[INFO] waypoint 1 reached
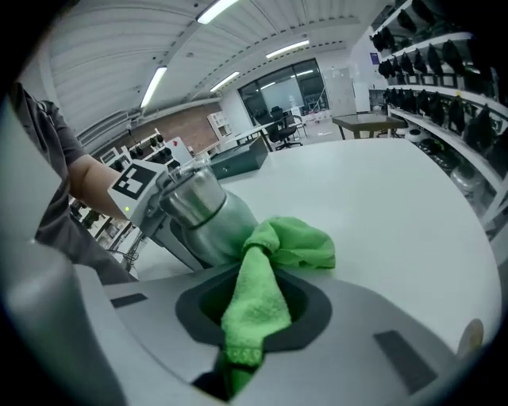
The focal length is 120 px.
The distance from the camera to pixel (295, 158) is 35.5 centimeters.
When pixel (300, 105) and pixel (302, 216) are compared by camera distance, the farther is pixel (300, 105).
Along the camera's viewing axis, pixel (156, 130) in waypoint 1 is 242.4 centimeters out.
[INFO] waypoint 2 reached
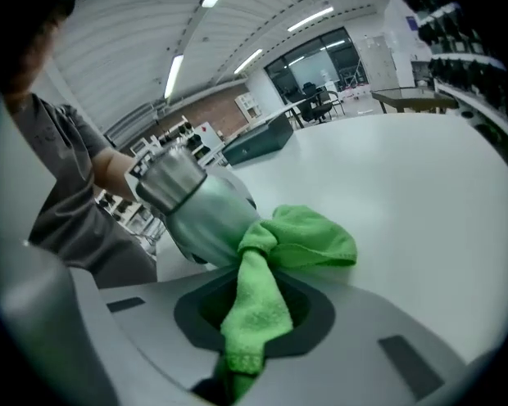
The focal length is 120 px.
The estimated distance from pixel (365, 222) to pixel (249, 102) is 616.5 centimeters.
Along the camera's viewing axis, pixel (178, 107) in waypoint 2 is 293.3 centimeters out.
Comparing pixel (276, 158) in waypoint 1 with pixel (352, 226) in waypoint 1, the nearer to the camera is pixel (352, 226) in waypoint 1.
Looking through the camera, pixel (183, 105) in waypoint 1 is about 313.0 centimeters away.
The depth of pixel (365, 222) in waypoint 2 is 10.0 centimeters.
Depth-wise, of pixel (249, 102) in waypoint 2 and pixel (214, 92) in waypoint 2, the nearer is pixel (214, 92) in waypoint 2.
